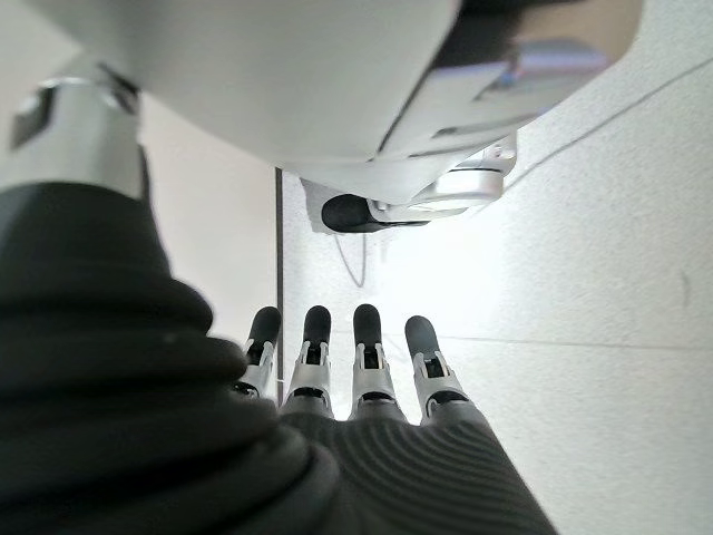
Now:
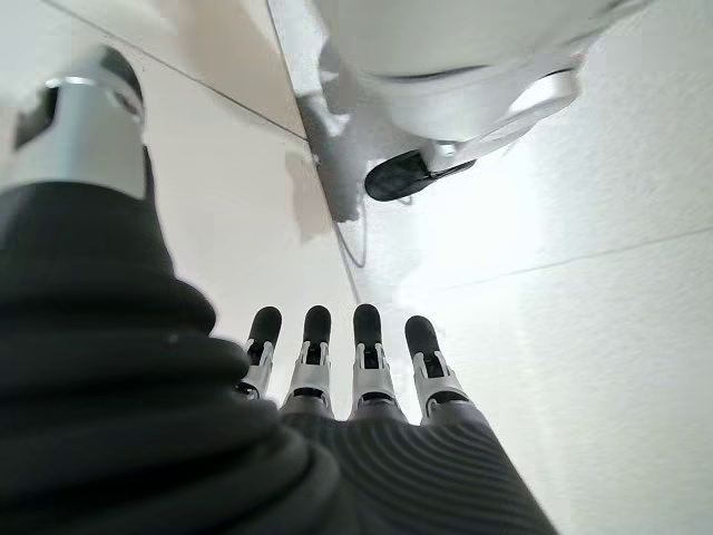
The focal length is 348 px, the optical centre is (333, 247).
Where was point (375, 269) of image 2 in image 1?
[311, 295]
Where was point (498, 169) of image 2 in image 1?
[448, 235]
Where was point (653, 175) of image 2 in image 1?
[582, 281]
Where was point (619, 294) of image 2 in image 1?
[526, 384]
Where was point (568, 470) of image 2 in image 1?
out of view
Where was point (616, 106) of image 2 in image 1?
[565, 209]
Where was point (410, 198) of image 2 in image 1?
[362, 237]
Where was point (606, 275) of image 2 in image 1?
[518, 363]
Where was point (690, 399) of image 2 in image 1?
[566, 503]
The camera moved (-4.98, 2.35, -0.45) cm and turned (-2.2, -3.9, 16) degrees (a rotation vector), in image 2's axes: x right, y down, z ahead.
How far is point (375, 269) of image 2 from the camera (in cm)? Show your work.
In image 1: (311, 295)
Lens distortion: small
Corrected for the turn = (311, 295) rotated by (2.2, 3.9, -16) degrees = (347, 282)
Disparity in x = 347 - 375 = -28 px
Pixels from centre = 347 - 333 = 14 px
Depth = (focal length · move right - pixels from centre · move ahead) / disparity = (348 · (-4.98) - 14 · (-0.45)) / (-28) = (-1733.04 - (-6.3)) / (-28) = -1726.74 / (-28) = 61.7 cm
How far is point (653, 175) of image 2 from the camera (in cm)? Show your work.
In image 1: (582, 281)
Lens distortion: too large to triangulate
Estimated depth ≈ 50.1 cm
